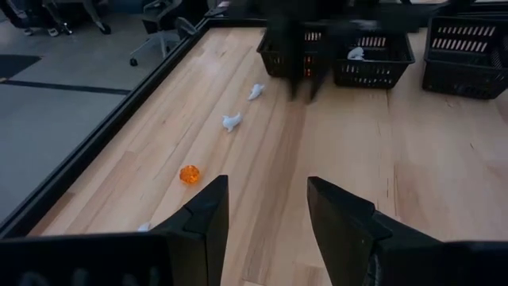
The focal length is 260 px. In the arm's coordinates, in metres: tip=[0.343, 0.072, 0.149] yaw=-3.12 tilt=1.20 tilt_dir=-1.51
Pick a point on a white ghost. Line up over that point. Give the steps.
White ghost: at (230, 121)
Spot straight below the gripper: below the picture
Offset right in the picture ~ -0.060 m
Offset up in the picture ~ 0.225 m
Picture right, in the arm's axes = (cos(yaw), sin(yaw)) = (cos(-3.12), sin(-3.12)) = (-1.000, -0.022)
Picture up, in the arm's axes = (-sin(yaw), cos(yaw)) = (0.022, -1.000)
Move = offset right * picture right + offset up * picture up = -0.060 * (-1.000, -0.022) + 0.225 * (0.022, -1.000) = (0.065, -0.224) m
New position = tip + move = (0.343, 0.072) + (0.065, -0.224) = (0.408, -0.152) m
Distance to move = sqrt(0.065**2 + (-0.224)**2) = 0.233 m
Lined up before moving (within 0.02 m)? 0.233 >= 0.02, so no
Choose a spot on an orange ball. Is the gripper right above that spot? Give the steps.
Orange ball: at (189, 173)
Spot straight below the gripper: below the picture
Offset right in the picture ~ -0.105 m
Offset up in the picture ~ 0.138 m
Picture right, in the arm's axes = (cos(yaw), sin(yaw)) = (cos(-3.12), sin(-3.12)) = (-1.000, -0.022)
Picture up, in the arm's axes = (-sin(yaw), cos(yaw)) = (0.022, -1.000)
Move = offset right * picture right + offset up * picture up = -0.105 * (-1.000, -0.022) + 0.138 * (0.022, -1.000) = (0.108, -0.136) m
New position = tip + move = (0.343, 0.072) + (0.108, -0.136) = (0.451, -0.064) m
Distance to move = sqrt(0.108**2 + (-0.136)**2) = 0.174 m
Lined up (within 0.02 m)? 0.174 >= 0.02, so no
